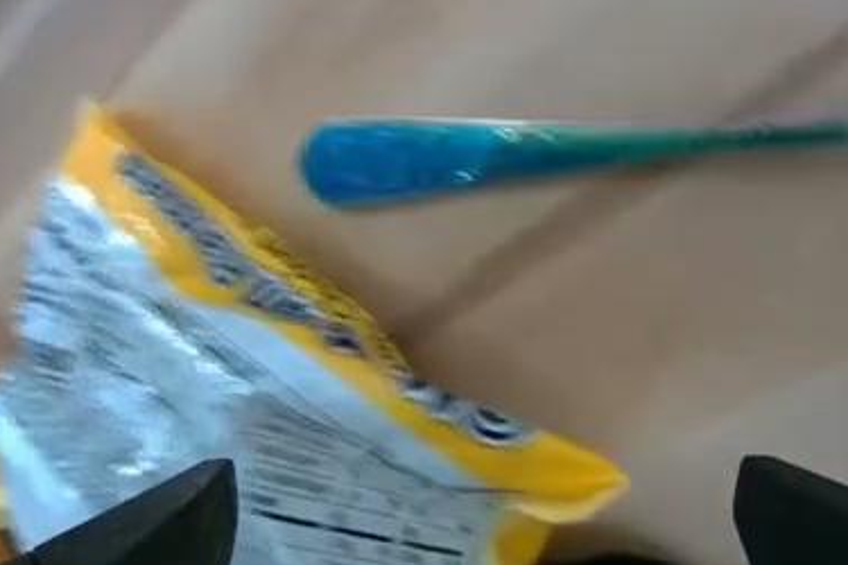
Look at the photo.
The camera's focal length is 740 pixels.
What forward distance along the approach axis separates the fingertips from the yellow snack bag at column 256, row 444? Answer in a sentence. It's 1.8 cm.
How far does the blue-handled spoon at column 598, row 150 lie from the point of view of this shot? Answer in a sentence. It's about 13.4 cm away.
Is the gripper pointing at the blue-handled spoon at column 598, row 150 tightly enough, meaning within 3 cm? Return a boolean. false
Relative to my gripper, is the yellow snack bag at column 256, row 444 on the left or the right? Answer in a sentence. It's left for the yellow snack bag at column 256, row 444.
